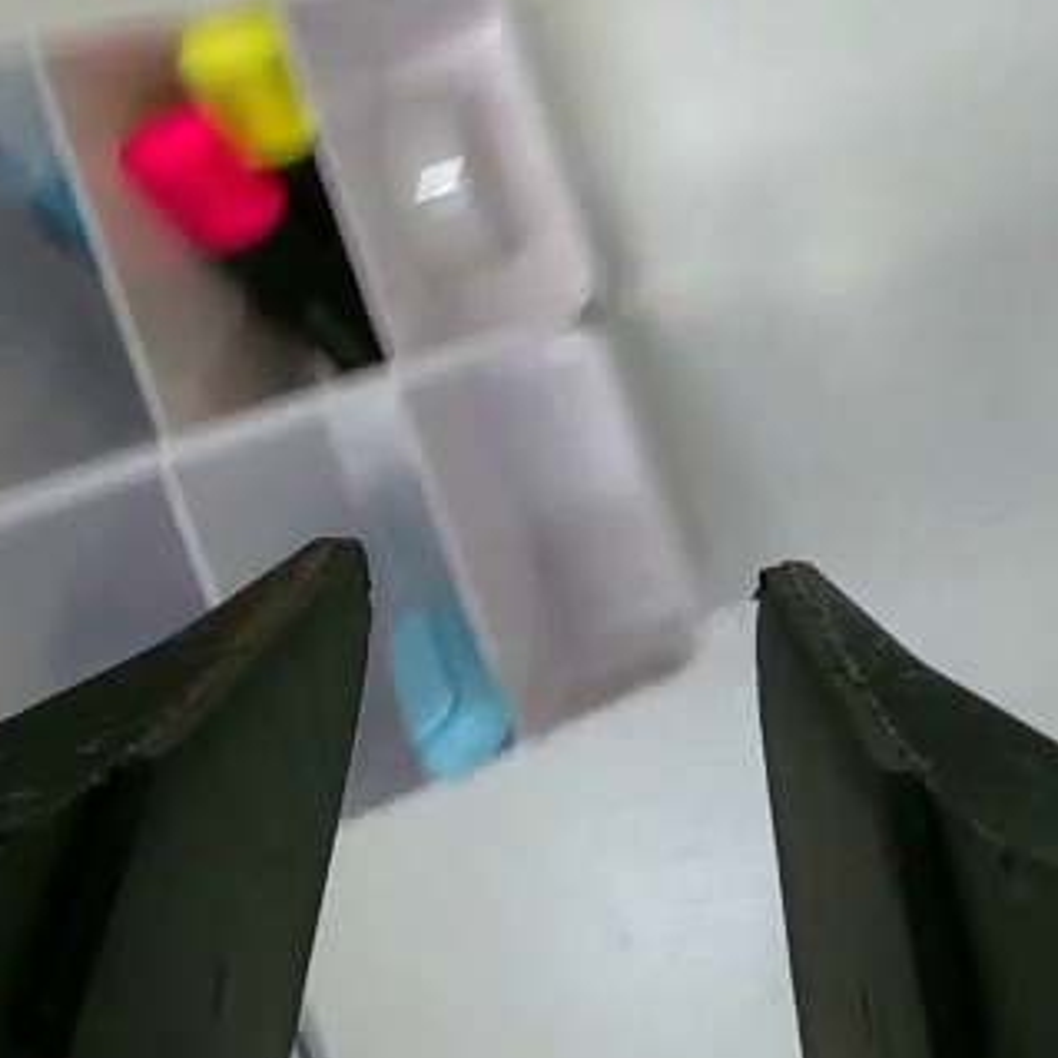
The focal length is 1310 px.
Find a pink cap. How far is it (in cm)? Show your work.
Location: (203, 180)
Endpoints: (142, 119), (264, 241)
Size in the image = sqrt((264 - 142)**2 + (241 - 119)**2) = 173 px
Physical size ~ 4.1 cm
Depth = focal length * physical size / size in the image = 1310 * 4.1 / 173 = 31.0 cm
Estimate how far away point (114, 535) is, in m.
0.318
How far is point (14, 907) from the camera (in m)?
0.065
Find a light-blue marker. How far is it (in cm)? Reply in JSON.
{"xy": [436, 694], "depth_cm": 31.1}
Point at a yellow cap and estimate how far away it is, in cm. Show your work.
Location: (247, 67)
Endpoints: (221, 12), (267, 168)
Size in the image = sqrt((267 - 221)**2 + (168 - 12)**2) = 163 px
Physical size ~ 3.9 cm
Depth = focal length * physical size / size in the image = 1310 * 3.9 / 163 = 31.3 cm
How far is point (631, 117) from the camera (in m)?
0.387
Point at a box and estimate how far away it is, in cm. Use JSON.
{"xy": [509, 223], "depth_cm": 38.2}
